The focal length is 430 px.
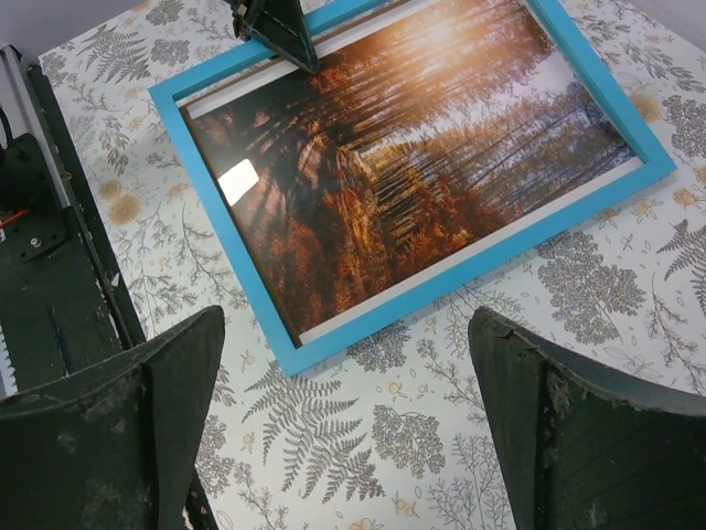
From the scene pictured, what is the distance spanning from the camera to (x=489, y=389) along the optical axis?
0.425 feet

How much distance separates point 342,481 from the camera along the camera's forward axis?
1.230 feet

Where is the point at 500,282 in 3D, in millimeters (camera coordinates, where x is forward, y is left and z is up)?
(424, -146, -15)

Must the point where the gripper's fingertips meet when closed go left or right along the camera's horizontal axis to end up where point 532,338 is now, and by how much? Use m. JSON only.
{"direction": "right", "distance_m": 0.049}

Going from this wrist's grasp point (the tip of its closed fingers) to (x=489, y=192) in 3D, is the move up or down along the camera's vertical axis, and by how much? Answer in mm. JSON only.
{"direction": "up", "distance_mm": 91}

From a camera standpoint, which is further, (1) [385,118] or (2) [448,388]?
(1) [385,118]

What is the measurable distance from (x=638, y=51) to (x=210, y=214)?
530 mm

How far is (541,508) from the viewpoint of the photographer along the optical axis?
0.095 meters

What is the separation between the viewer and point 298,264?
1.389 feet

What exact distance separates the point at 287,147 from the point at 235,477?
1.071 feet

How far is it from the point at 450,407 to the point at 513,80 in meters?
0.346

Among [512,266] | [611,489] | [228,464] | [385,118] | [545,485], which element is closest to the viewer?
[611,489]

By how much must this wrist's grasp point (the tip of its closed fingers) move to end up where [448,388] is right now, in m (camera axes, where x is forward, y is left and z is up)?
(0.243, -0.091, -0.093)

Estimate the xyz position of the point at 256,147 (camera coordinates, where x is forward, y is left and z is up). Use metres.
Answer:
(0.459, 0.101, 0.127)

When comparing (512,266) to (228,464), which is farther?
(512,266)

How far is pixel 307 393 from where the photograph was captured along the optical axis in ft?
1.340

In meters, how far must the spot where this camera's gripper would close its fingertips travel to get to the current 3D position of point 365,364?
0.273

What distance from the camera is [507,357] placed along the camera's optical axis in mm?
114

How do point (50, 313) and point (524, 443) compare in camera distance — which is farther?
point (50, 313)

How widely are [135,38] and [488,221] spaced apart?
23.36 inches

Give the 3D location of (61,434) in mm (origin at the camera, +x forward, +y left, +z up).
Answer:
(66, 45, -26)

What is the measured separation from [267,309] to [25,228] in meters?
0.340

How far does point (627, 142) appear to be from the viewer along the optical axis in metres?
0.441

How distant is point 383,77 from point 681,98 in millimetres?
333

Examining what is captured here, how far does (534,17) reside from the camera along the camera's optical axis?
1.571 feet

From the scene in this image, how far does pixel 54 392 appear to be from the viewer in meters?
0.080

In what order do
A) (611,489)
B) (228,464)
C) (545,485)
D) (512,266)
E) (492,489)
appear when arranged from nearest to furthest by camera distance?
(611,489) < (545,485) < (492,489) < (228,464) < (512,266)
